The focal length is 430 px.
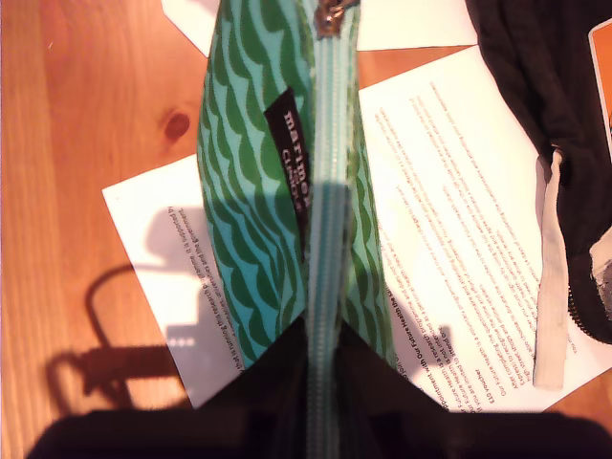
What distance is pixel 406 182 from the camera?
25.5 cm

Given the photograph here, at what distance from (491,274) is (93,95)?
246 millimetres

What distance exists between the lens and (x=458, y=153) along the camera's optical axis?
26.4 centimetres

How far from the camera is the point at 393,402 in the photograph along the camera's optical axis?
80 mm

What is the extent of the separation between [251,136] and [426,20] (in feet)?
0.600

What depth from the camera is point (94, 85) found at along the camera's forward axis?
0.790 ft

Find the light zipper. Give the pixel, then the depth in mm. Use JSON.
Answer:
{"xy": [325, 192], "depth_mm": 105}

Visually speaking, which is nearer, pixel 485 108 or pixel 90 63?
pixel 90 63

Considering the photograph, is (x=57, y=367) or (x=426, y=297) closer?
(x=57, y=367)

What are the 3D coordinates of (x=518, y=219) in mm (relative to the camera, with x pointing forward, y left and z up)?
(261, -124, 8)

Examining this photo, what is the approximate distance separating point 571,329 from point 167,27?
0.293 metres

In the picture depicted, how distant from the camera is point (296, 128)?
0.434ft

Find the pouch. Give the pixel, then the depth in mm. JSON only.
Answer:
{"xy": [258, 192], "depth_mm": 166}

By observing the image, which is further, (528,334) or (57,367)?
(528,334)

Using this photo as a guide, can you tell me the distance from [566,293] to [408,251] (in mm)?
94

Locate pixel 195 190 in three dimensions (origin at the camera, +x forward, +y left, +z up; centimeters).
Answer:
(23.7, 6.4, 2.3)

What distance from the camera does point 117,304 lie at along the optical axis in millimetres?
221

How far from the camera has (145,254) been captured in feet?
0.745

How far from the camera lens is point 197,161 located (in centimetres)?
23.2
